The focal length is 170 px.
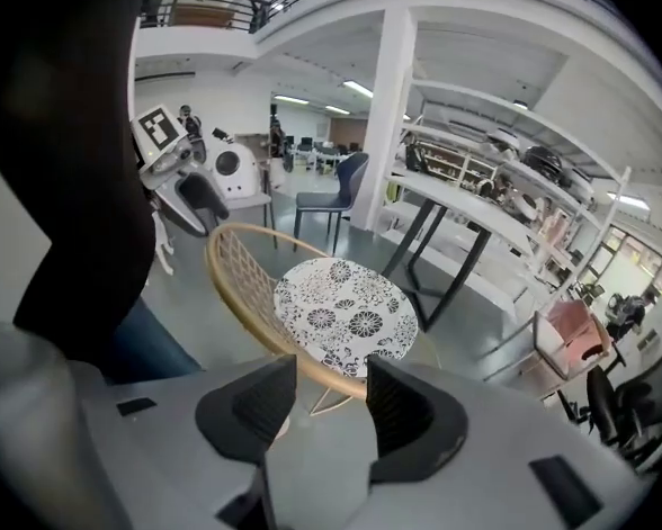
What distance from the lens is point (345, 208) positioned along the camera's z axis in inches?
48.38

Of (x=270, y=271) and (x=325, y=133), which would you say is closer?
(x=270, y=271)

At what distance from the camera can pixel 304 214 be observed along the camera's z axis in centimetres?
206.5

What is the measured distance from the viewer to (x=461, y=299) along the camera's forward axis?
123.8 cm

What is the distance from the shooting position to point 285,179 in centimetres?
420.6

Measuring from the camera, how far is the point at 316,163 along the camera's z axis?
5692 millimetres

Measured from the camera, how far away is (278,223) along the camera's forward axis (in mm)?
1847

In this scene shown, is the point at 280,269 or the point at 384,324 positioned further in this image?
the point at 280,269

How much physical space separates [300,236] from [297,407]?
139.5cm

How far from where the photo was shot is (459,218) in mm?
2048

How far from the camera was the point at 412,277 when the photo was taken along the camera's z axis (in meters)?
1.33

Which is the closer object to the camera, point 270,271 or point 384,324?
point 384,324

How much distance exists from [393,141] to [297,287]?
1633mm

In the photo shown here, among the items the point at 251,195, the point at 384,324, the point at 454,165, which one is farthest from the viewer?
the point at 454,165

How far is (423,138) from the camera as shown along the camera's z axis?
5.046 ft

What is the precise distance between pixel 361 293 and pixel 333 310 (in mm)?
120

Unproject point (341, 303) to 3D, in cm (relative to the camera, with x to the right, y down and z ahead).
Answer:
(3.2, 11.6, 50.1)

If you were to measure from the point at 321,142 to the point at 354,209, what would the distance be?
4.84 m

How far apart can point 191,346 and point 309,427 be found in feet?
2.38

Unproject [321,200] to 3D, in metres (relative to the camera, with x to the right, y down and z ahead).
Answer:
(-0.075, -0.512, 1.306)

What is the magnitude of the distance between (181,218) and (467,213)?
0.81 metres

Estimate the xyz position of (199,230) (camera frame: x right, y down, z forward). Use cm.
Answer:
(-18.7, -5.2, 20.4)

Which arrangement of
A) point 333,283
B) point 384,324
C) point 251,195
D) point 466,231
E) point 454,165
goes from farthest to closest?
point 454,165 → point 466,231 → point 251,195 → point 333,283 → point 384,324
